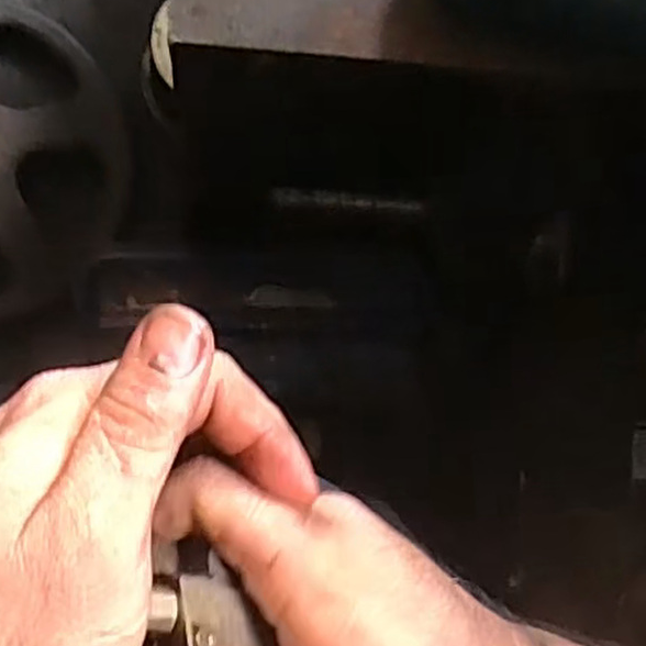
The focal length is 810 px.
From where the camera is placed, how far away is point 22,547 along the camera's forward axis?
169 millimetres

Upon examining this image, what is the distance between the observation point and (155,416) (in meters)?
0.185

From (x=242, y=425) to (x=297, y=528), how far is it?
3.2 cm

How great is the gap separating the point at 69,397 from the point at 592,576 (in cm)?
135.1

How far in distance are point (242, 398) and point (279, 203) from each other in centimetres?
89.8

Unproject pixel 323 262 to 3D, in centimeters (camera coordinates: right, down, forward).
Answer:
(0.1, -8.2, 114.3)

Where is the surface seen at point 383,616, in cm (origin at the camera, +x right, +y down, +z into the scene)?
(1.6, 7.7, 20.9)

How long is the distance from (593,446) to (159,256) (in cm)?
78.2

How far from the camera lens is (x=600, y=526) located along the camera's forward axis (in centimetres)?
136.4

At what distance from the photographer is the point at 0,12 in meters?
1.237

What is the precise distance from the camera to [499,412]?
136.3cm

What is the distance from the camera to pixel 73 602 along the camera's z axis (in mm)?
169

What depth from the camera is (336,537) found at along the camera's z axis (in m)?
0.218

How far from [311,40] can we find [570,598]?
1.148 meters

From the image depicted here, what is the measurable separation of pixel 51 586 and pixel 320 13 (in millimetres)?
453

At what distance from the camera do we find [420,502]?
51.83 inches

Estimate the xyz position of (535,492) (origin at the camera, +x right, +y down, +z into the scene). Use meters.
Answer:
(0.362, 0.292, 1.366)

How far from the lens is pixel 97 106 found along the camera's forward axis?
1252 millimetres
